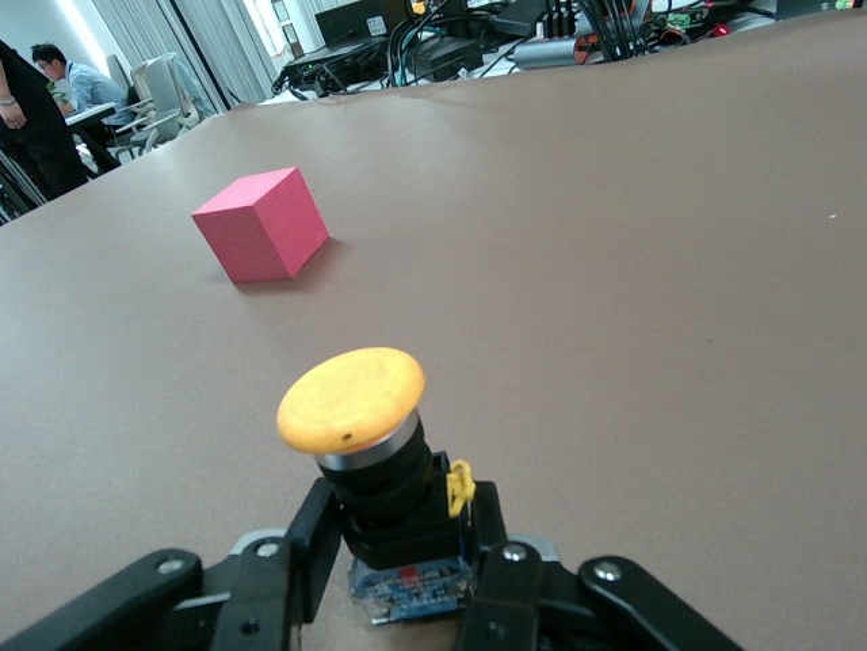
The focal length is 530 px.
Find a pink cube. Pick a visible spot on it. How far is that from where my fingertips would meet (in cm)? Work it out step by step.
Where the fingertips would meet: pixel (404, 530), depth ~ 16.4 cm
Pink cube: pixel (263, 227), depth ~ 34.9 cm
Forward = object depth - fingertip depth = 34.9 - 16.4 = 18.5 cm
Right of the fingertips ~ -10.6 cm
Down from the fingertips ~ -13.1 cm
Straight-line distance = sqrt(forward**2 + right**2 + down**2) = sqrt(18.5**2 + (-10.6)**2 + (-13.1)**2) = 25.0 cm
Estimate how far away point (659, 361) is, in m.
0.211
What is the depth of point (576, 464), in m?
0.185
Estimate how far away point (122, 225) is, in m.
0.642
